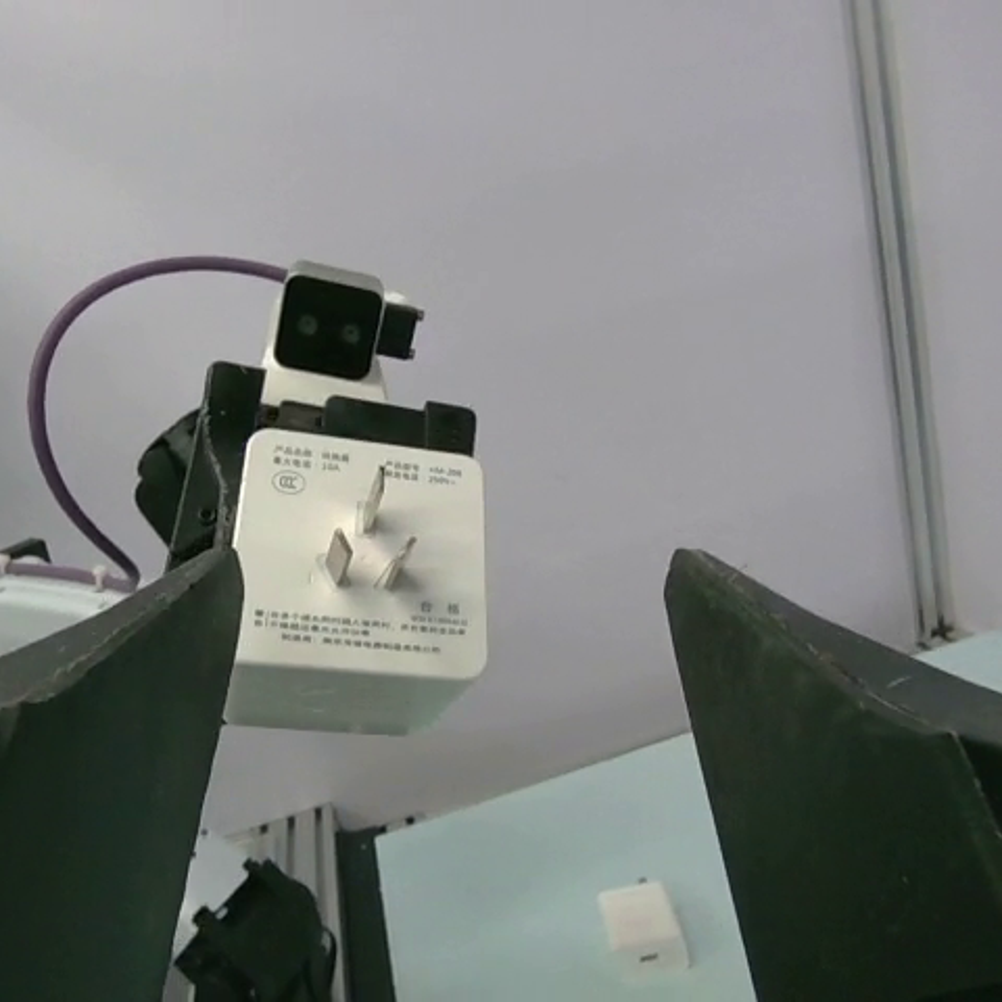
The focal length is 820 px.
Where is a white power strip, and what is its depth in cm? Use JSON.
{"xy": [355, 533], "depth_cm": 19.9}
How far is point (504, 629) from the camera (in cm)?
86.3
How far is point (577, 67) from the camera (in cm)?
76.3
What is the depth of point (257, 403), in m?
0.34
